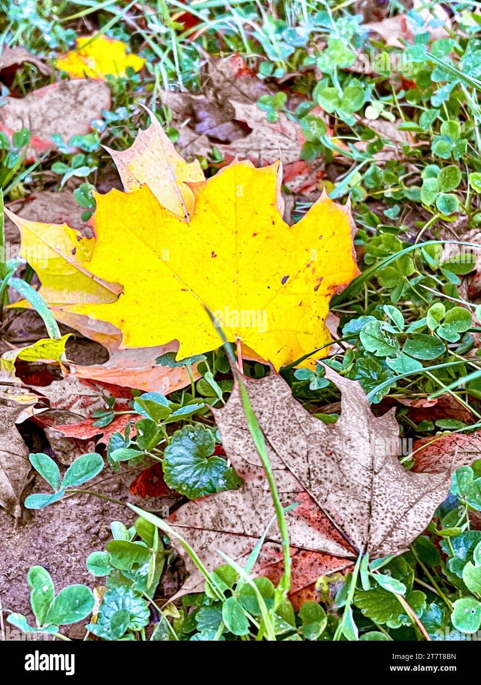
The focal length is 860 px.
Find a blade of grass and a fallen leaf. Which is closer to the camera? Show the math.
Blade of grass: pixel (265, 463), depth ≈ 25.0 cm
Fallen leaf: pixel (228, 266), depth ≈ 31.2 cm
Comparison: 25.0 < 31.2
Closer to the camera: blade of grass
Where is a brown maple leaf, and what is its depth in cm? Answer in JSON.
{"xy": [315, 480], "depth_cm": 26.9}
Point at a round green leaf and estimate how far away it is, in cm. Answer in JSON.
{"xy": [196, 464], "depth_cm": 28.1}
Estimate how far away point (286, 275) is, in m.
0.314
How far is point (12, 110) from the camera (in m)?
0.423
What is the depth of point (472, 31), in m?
0.415
